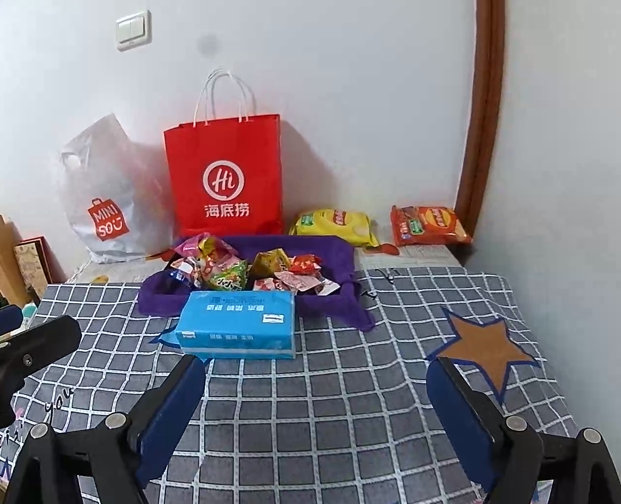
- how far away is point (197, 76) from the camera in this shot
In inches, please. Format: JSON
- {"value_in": 21.4}
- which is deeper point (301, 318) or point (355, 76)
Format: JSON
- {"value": "point (355, 76)"}
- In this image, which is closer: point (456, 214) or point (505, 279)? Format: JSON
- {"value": "point (505, 279)"}
